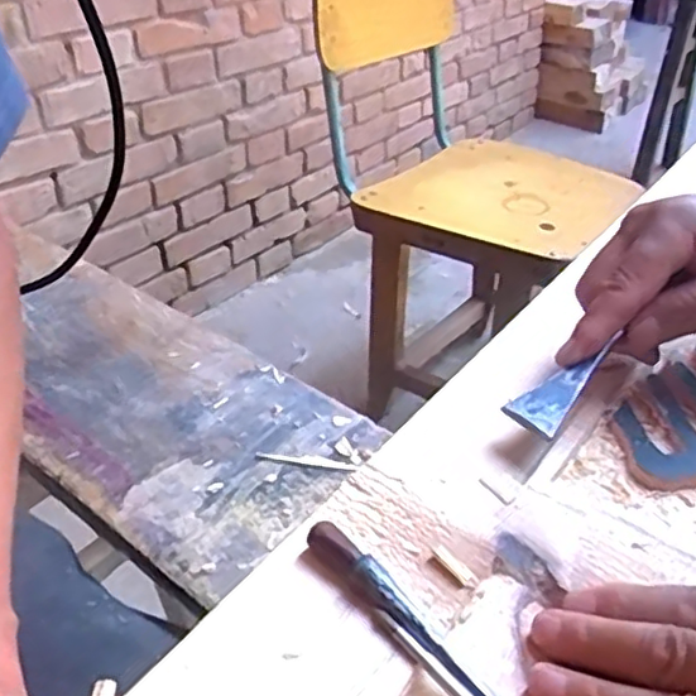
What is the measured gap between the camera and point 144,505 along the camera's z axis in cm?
41.2

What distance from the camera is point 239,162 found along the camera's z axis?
150.1 cm

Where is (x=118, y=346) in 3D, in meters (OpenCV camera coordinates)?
(-0.158, -0.002, 0.530)

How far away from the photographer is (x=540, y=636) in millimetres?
309

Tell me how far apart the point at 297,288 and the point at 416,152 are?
65.9 cm

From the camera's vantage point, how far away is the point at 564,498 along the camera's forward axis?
1.198ft

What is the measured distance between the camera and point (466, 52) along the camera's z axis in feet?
7.129

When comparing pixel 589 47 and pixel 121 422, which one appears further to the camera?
pixel 589 47

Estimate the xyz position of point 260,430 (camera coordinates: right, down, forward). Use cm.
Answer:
(-5.2, 4.7, 46.0)

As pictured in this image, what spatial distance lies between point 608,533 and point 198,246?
1233mm

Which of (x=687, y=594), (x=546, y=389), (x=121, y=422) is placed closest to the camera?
(x=687, y=594)

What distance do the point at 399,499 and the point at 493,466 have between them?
51 millimetres

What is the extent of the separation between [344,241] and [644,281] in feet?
4.897

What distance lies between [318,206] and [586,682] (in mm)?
1585

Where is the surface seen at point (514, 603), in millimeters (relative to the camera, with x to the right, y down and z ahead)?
(70, 105, 328)

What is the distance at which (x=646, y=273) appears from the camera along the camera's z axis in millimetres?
385

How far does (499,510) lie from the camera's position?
1.172ft

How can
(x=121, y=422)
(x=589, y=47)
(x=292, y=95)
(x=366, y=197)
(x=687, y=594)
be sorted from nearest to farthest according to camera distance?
(x=687, y=594) → (x=121, y=422) → (x=366, y=197) → (x=292, y=95) → (x=589, y=47)

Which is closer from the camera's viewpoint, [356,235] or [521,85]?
[356,235]

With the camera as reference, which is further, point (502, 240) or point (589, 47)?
point (589, 47)

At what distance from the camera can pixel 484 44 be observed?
90.66 inches

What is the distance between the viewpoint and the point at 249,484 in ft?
1.401

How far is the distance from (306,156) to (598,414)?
1368 mm
